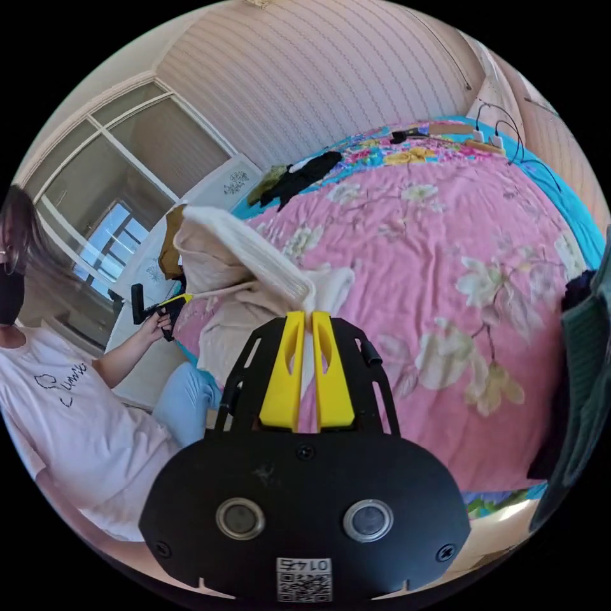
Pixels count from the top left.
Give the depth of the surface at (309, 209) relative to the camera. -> 60.8 centimetres
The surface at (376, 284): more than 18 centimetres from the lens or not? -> yes
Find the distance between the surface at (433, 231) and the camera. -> 28.6 centimetres
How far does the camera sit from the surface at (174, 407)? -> 45.7 centimetres
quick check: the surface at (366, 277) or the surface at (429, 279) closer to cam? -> the surface at (429, 279)
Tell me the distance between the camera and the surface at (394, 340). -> 23.9 centimetres
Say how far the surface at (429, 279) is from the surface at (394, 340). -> 12.1 centimetres
